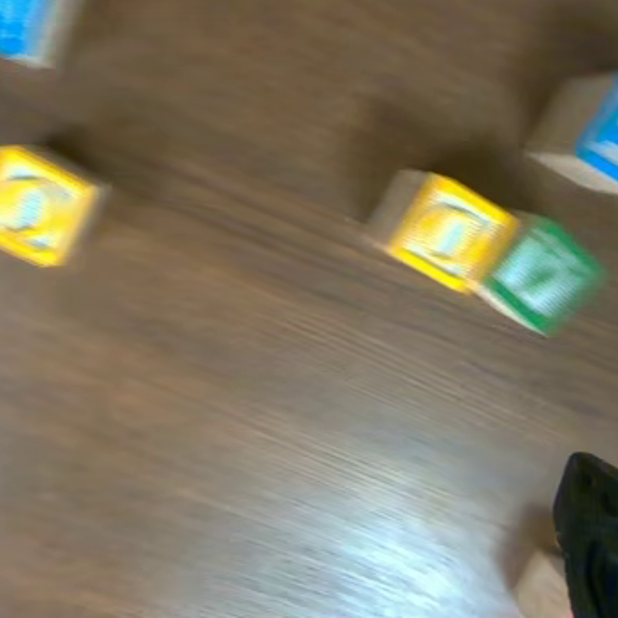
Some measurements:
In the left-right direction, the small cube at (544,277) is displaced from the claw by eleven centimetres to the right.
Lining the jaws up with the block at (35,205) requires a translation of six centimetres to the left and two centimetres up.
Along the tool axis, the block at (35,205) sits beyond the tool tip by eleven centimetres.
